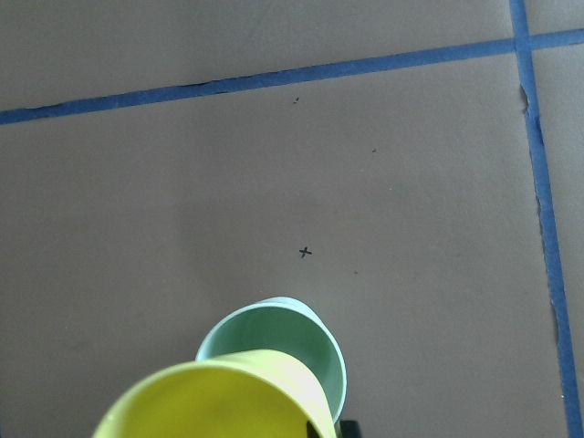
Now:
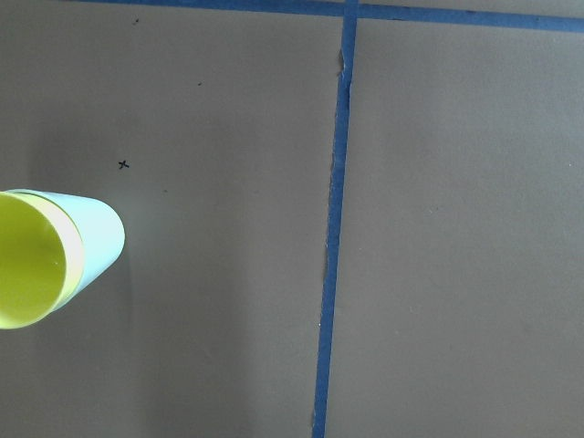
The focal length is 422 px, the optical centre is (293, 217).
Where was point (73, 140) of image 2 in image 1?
[247, 236]
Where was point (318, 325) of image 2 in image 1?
[561, 397]
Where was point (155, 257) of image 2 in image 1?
[356, 350]
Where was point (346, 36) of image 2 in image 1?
[523, 70]
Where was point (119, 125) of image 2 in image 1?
[294, 210]
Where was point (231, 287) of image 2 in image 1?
[449, 370]
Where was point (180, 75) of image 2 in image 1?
[351, 145]
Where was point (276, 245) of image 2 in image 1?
[492, 312]
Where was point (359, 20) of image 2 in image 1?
[533, 52]
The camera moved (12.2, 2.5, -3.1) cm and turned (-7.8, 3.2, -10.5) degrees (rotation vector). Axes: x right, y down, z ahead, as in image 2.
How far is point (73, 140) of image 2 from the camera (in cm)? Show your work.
In image 1: (247, 236)
Lens distortion: small
Corrected for the turn = (247, 236) rotated by (7.8, -3.2, 10.5) degrees = (225, 168)
Disparity in x = 225 − 73 = 152 px
Pixels from centre = 225 − 293 = -68 px
Depth = (focal length × move right − pixels from centre × move ahead) ÷ disparity = (422 × 12.2 − (-68) × (-3.1)) ÷ 152 = (5148.4 − 210.8) ÷ 152 = 4937.6 ÷ 152 = 32.5 cm
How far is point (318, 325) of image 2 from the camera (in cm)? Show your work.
In image 1: (561, 397)
Lens distortion: small
Corrected for the turn = (561, 397) rotated by (7.8, -3.2, 10.5) degrees = (488, 368)
Disparity in x = 488 − 318 = 170 px
Pixels from centre = 488 − 293 = 195 px
Depth = (focal length × move right − pixels from centre × move ahead) ÷ disparity = (422 × 12.2 − 195 × (-3.1)) ÷ 170 = (5148.4 − (-604.5)) ÷ 170 = 5752.9 ÷ 170 = 33.8 cm
